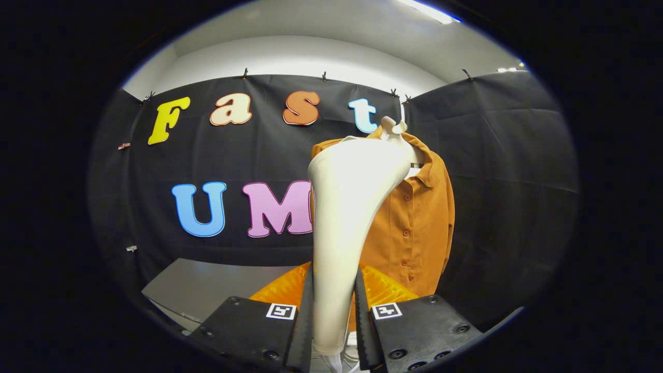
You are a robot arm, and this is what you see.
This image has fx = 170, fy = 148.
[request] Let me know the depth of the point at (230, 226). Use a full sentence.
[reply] The camera is separated from the point at (230, 226) by 71.5 cm.
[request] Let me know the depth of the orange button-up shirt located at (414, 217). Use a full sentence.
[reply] The camera is separated from the orange button-up shirt located at (414, 217) by 38.6 cm.
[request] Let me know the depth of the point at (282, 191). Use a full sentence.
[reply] The camera is separated from the point at (282, 191) by 82.3 cm.
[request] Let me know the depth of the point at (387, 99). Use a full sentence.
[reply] The camera is separated from the point at (387, 99) by 111.5 cm.
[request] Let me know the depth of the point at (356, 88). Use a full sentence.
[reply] The camera is separated from the point at (356, 88) by 99.1 cm.
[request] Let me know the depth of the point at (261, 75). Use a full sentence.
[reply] The camera is separated from the point at (261, 75) by 70.2 cm.
